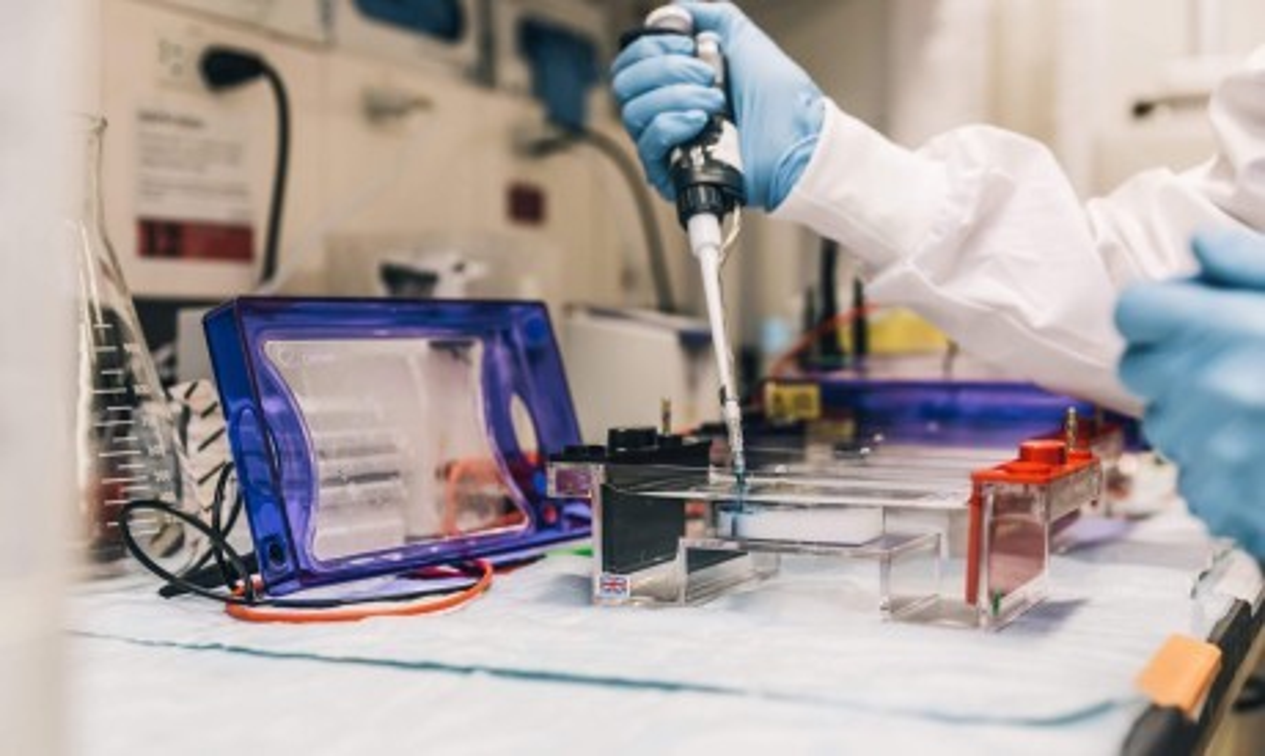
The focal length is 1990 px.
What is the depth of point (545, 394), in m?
1.00
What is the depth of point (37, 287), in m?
0.54
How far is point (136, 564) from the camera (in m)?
0.89
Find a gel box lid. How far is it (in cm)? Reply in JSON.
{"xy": [391, 432], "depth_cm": 93.3}
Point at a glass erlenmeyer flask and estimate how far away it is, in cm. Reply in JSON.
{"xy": [116, 397], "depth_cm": 89.5}
